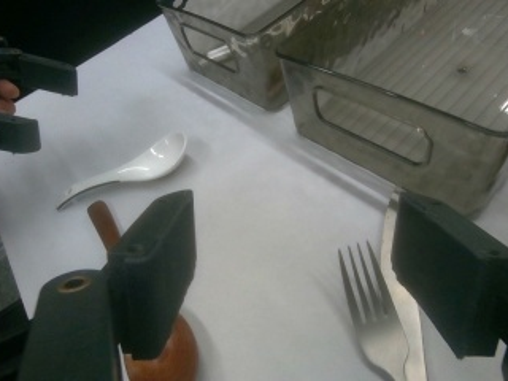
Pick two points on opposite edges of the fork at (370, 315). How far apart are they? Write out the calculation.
Physical size ≈ 2.3 cm
Endpoints: (353, 321), (394, 307)
Size in the image = sqrt((394 - 353)^2 + (321 - 307)^2) = 43 px
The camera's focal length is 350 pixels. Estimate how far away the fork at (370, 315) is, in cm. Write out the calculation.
Distance = focal length * physical size / size in the image = 350 * 2.3 / 43 = 18.7 cm
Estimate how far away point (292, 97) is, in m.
0.26
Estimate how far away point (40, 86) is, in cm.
27.5
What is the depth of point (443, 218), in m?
0.08
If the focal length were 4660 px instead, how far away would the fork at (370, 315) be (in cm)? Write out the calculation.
Distance = focal length * physical size / size in the image = 4660 * 2.3 / 43 = 249.3 cm
